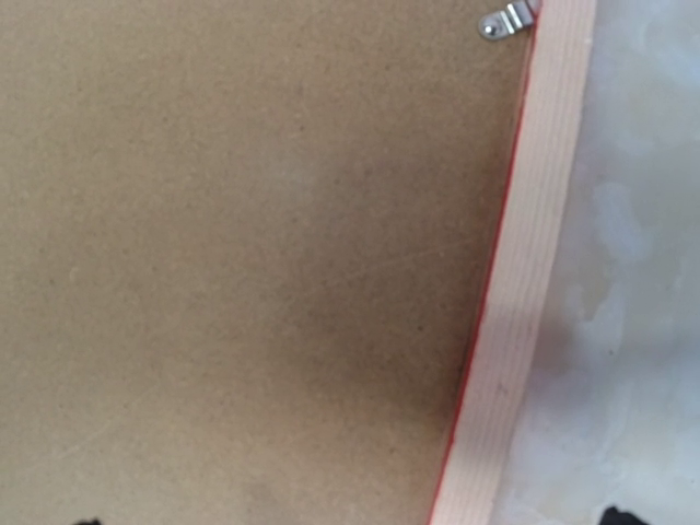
* **the spot at pixel 392,141 depth from viewpoint (metres):** 0.16
* **camera depth of the spot at pixel 602,429 (metres):** 0.15
* **the spot at pixel 549,80 z-depth (metres):** 0.15
* **the spot at pixel 293,506 depth estimate (metres):** 0.16
* **camera depth of the spot at pixel 305,433 (metres):** 0.16
